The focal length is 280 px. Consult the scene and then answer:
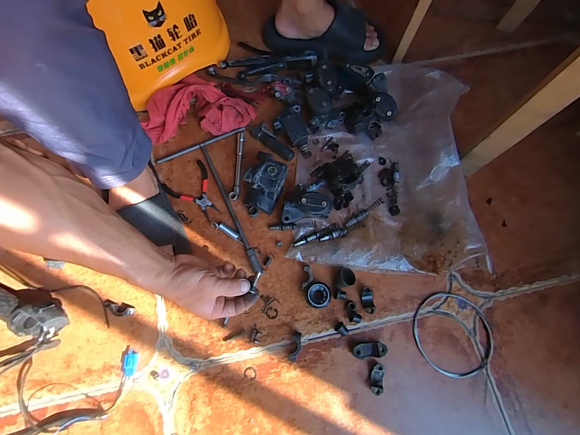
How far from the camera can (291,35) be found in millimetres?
588

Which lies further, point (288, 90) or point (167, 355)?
point (288, 90)

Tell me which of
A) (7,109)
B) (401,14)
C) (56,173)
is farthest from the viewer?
(401,14)

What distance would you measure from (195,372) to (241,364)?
72 mm

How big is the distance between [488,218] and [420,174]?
5.77 inches

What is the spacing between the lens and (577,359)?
44.8cm

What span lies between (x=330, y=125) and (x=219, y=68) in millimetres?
259

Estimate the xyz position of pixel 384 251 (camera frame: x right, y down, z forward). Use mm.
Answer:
(156, 56, 470)

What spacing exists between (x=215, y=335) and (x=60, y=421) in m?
0.24

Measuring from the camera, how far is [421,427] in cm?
42.3

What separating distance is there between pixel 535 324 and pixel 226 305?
49.6cm

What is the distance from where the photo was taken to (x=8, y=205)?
0.24m

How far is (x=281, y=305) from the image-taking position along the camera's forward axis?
0.47m

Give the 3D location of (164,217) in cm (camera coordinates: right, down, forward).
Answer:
(-20.6, 0.0, 46.6)

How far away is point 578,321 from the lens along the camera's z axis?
464 millimetres

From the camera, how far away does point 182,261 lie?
37.6 cm

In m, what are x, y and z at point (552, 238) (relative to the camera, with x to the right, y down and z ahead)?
(0.475, 0.038, 0.514)

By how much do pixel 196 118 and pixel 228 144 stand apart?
0.08 metres

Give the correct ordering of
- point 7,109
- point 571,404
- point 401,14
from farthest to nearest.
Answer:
1. point 401,14
2. point 571,404
3. point 7,109

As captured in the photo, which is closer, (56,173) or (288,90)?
(56,173)

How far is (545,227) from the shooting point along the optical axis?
0.52 meters

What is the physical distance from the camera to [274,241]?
0.51m
